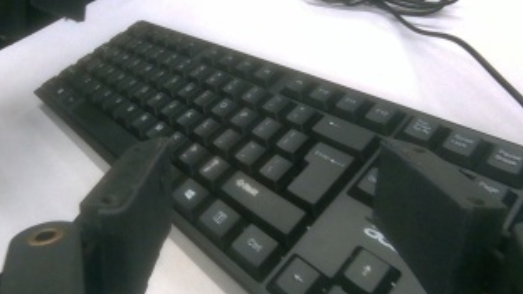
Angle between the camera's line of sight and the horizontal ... 44°
